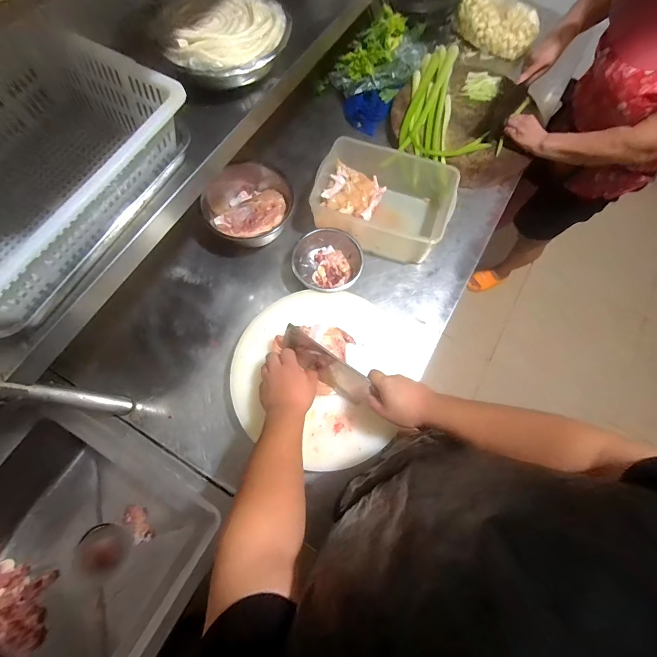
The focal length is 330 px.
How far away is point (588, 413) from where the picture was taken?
168.3cm

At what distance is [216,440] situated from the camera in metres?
0.692

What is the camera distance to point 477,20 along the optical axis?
1.038 m

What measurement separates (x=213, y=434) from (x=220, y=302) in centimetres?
30.6

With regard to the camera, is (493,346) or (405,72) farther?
(493,346)

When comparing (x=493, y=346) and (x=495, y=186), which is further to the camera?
(x=493, y=346)

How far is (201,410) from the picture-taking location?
0.710m

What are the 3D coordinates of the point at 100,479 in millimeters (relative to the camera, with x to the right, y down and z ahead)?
(-624, 415, 898)

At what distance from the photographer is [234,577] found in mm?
313

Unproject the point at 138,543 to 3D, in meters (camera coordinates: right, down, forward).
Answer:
(-0.478, 0.543, 0.827)

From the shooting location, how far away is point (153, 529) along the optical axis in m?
0.842

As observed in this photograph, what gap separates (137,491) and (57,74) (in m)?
0.912

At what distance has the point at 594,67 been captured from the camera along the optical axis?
84.9cm

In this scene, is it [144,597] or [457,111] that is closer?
[144,597]

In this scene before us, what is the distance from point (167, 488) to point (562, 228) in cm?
150.2

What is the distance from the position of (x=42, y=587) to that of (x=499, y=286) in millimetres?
2000

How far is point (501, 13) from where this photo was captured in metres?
1.045

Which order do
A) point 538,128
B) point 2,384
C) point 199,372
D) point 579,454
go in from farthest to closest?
point 538,128 → point 199,372 → point 2,384 → point 579,454

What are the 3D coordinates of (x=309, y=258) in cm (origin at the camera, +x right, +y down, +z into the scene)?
(-4.7, -17.6, 82.2)

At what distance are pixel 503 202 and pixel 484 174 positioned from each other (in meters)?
0.093

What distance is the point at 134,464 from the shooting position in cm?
71.5

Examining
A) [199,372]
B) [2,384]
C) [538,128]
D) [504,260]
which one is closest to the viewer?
[2,384]

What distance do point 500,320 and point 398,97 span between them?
120.9cm
